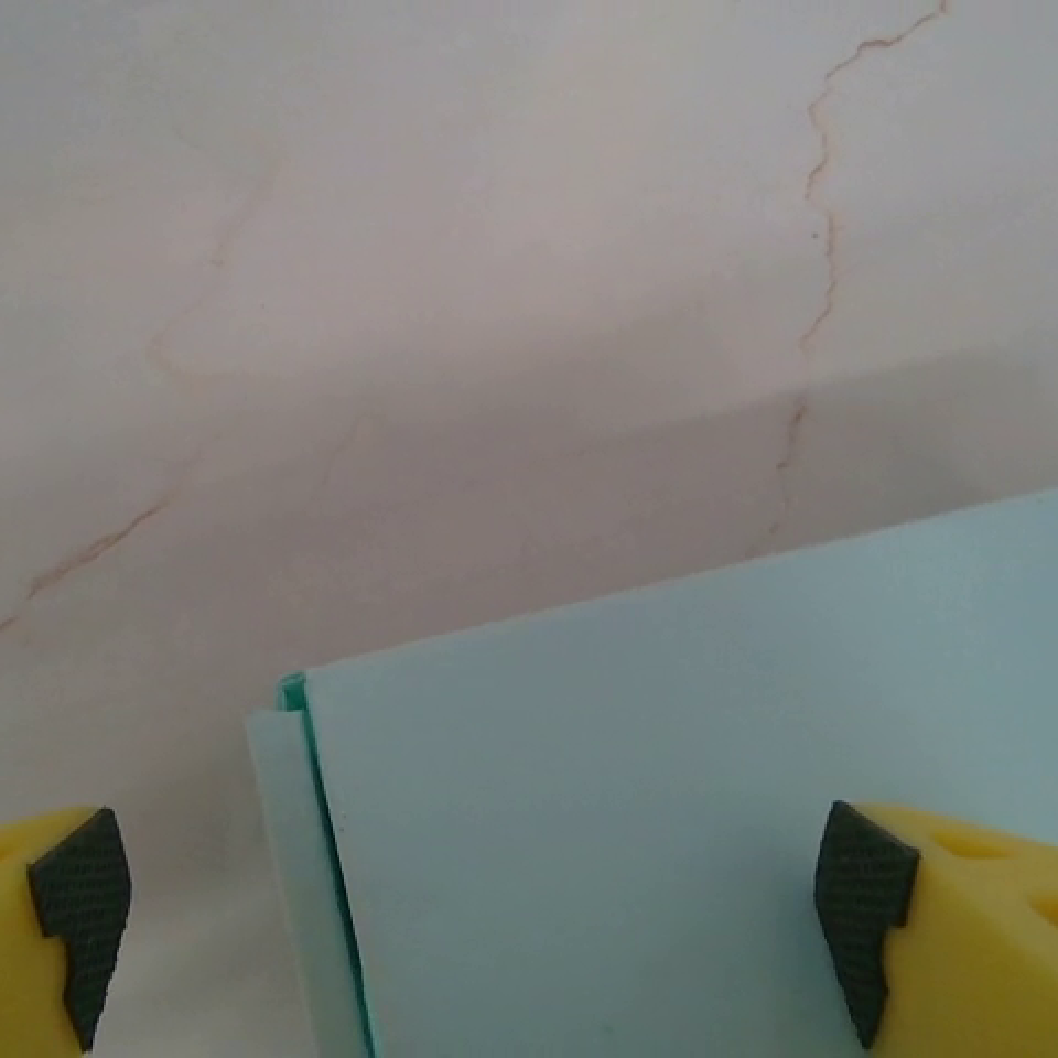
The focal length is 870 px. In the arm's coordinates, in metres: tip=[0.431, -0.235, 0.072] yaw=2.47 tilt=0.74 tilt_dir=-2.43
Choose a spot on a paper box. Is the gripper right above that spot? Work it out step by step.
Paper box: pixel (746, 728)
Where the gripper would land: (457, 841)
Error right in the picture ≈ 0.038 m
Error up in the picture ≈ 0.013 m
Picture right, in the arm's axes = (cos(yaw), sin(yaw)) = (cos(2.47), sin(2.47)) = (-0.783, 0.622)
Picture up, in the arm's axes = (-sin(yaw), cos(yaw)) = (-0.622, -0.783)
Move = error right × picture right + error up × picture up = 0.038 × (-0.783, 0.622) + 0.013 × (-0.622, -0.783) = (-0.038, 0.013) m
Target = tip + move = (0.431, -0.235) + (-0.038, 0.013) = (0.393, -0.222) m
Length of the move = √((-0.038)² + 0.013²) = 0.040 m
Lined up (within 0.02 m)? 0.040 ≥ 0.02, so no
